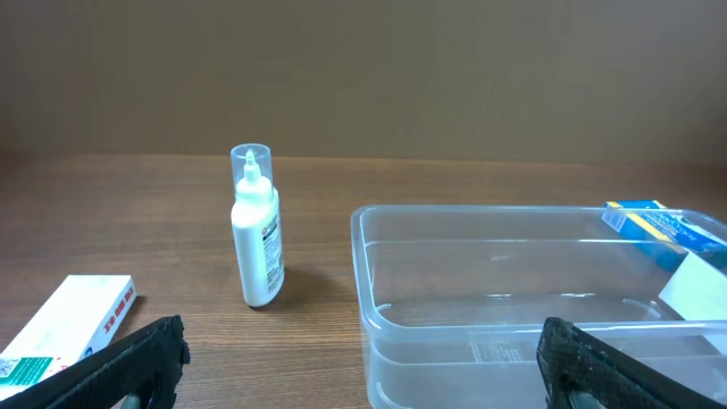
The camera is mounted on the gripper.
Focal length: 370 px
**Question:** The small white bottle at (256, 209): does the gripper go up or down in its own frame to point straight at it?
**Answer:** down

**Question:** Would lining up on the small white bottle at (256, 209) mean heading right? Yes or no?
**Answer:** no

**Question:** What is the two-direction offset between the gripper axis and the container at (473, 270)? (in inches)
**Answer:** 3.9 inches right, 5.1 inches down

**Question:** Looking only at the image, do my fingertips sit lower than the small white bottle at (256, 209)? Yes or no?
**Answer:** yes

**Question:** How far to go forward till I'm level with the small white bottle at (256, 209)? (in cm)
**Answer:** about 18.4 centimetres

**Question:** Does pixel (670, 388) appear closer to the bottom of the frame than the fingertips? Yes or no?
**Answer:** yes

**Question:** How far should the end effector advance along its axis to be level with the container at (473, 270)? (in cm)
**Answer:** about 20.6 centimetres

